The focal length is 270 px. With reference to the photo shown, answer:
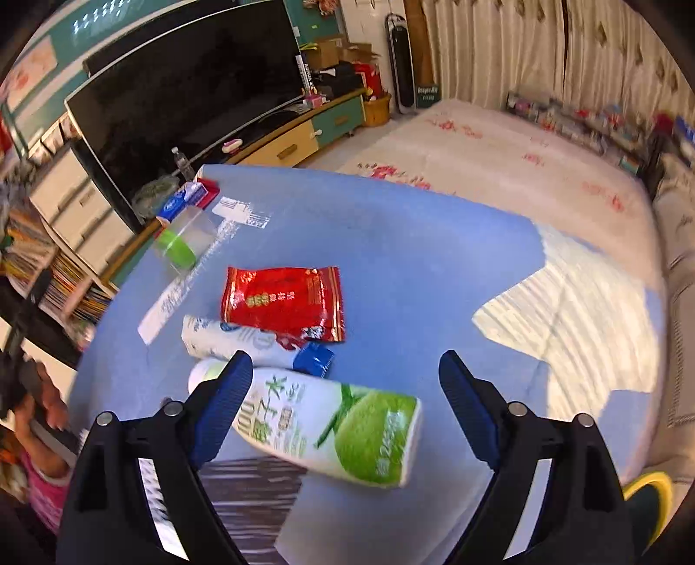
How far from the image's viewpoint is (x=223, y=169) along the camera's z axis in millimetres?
350

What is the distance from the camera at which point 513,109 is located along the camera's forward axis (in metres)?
1.44

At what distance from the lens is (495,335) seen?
6.46 inches

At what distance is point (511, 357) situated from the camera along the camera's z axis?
0.15 metres

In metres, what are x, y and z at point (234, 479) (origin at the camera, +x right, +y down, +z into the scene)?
(-0.080, 0.141, 0.143)

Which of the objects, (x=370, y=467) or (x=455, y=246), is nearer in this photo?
(x=370, y=467)

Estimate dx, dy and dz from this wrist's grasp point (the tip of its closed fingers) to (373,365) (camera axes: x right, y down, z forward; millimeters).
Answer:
(18, 19, 46)

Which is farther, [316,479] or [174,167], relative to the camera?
[174,167]

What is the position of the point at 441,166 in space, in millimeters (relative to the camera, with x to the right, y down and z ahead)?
(464, -564, 1134)

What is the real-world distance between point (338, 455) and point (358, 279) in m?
0.14

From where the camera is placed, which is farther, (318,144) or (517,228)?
(318,144)

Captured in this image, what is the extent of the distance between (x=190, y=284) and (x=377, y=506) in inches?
10.51

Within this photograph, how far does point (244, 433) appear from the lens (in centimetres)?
12.0

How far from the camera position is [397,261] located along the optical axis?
212mm

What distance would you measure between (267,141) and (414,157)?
0.81 metres

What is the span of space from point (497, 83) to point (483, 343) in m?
2.50

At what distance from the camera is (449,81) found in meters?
1.77

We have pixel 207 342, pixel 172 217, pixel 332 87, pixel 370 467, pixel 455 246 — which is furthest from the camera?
pixel 332 87

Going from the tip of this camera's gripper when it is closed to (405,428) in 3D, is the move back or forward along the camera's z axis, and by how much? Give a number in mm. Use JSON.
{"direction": "back", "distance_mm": 26}

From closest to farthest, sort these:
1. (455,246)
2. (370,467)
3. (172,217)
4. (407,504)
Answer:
(370,467), (407,504), (455,246), (172,217)

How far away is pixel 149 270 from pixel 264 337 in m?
0.24

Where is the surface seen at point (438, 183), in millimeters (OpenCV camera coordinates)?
(414, -447, 1071)

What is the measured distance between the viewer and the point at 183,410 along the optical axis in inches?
2.54

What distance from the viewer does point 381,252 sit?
0.22 metres

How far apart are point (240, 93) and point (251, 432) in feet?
5.91

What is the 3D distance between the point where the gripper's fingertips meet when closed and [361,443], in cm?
4.3

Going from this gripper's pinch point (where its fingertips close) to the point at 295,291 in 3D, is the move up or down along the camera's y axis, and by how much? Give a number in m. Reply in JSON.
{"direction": "up", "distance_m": 0.031}
